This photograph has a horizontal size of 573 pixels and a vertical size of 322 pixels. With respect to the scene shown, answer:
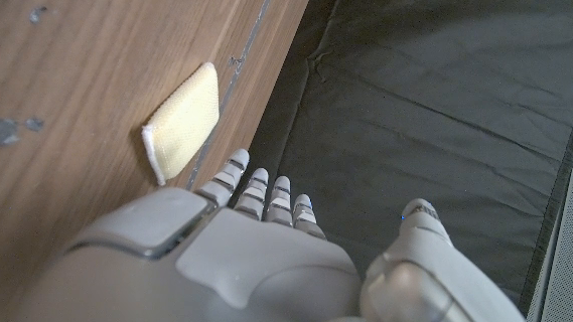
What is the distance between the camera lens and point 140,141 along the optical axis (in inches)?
7.78

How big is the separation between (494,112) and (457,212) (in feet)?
0.92

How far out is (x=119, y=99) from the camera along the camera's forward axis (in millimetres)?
163

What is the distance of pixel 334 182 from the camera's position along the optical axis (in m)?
0.58

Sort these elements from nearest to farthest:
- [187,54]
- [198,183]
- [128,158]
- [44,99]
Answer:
[44,99]
[128,158]
[187,54]
[198,183]

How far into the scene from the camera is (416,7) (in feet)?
2.00

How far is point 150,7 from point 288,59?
1.577 ft

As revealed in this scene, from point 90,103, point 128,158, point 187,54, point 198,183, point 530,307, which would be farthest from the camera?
point 530,307

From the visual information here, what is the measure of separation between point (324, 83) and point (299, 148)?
17.6 centimetres

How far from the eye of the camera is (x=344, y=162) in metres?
0.58

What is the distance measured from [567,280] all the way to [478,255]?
316mm

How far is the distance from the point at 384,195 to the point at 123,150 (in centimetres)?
56.3

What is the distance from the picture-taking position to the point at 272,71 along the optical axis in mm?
527

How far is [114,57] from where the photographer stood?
14.8 cm

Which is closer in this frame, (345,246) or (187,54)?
(187,54)

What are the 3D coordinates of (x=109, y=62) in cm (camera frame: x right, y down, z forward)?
(-10.7, -5.5, 14.6)

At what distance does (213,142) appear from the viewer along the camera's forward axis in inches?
13.83

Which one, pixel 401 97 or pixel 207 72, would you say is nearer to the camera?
pixel 207 72

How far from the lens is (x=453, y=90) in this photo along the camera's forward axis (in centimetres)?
59.2

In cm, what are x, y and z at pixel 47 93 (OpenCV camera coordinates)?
(-11.8, -3.1, 12.1)

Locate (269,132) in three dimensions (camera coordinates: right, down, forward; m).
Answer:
(-0.042, -0.068, 0.587)

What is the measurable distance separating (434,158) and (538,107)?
33.5 centimetres

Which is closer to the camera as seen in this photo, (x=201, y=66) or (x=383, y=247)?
(x=201, y=66)
